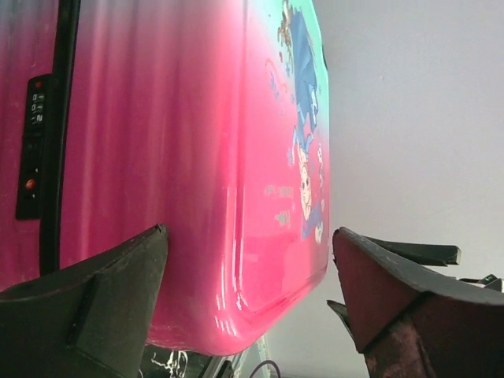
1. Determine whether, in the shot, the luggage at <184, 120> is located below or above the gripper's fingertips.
above
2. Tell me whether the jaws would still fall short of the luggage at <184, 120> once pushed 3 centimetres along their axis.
yes
